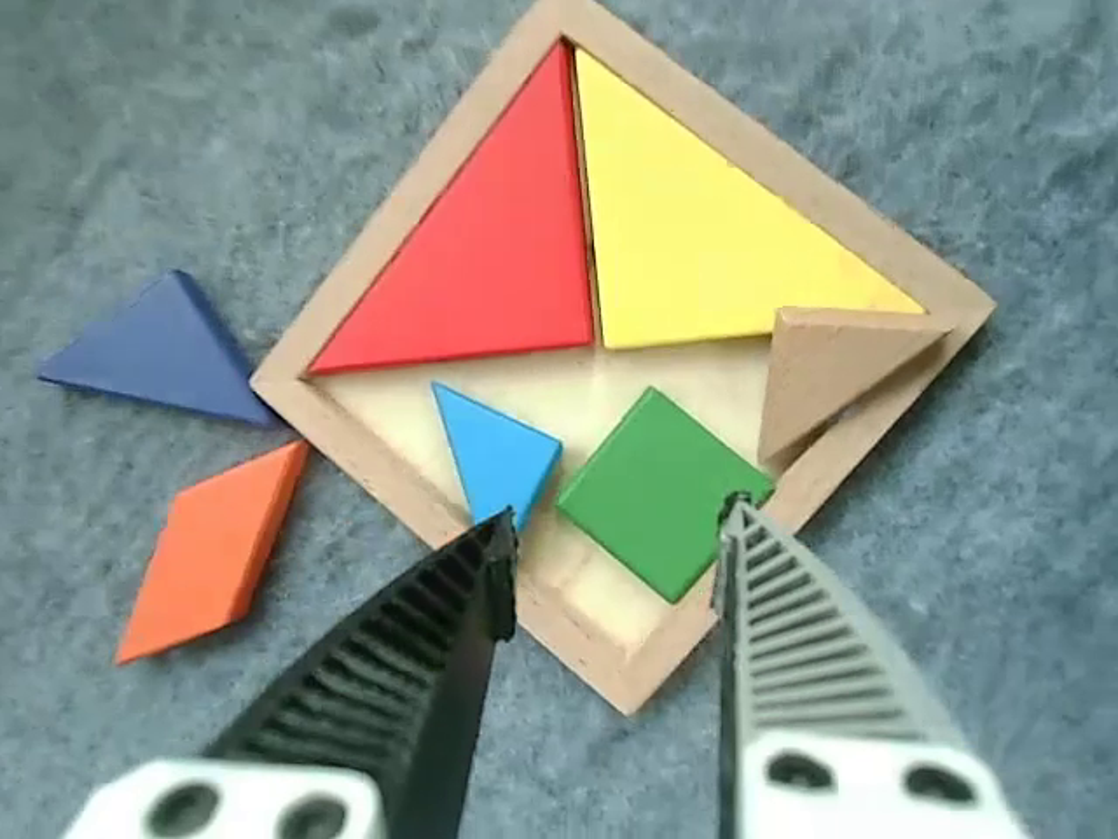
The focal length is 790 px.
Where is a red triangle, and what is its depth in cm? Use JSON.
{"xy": [486, 278], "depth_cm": 17.8}
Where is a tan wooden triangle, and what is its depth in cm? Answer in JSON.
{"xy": [832, 353], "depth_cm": 16.5}
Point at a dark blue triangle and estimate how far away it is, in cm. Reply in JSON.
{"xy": [165, 350], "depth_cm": 19.1}
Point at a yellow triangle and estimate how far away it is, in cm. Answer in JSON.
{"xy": [701, 252], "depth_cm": 17.0}
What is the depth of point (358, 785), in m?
0.07
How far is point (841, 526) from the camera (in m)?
0.18
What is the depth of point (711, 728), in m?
0.18
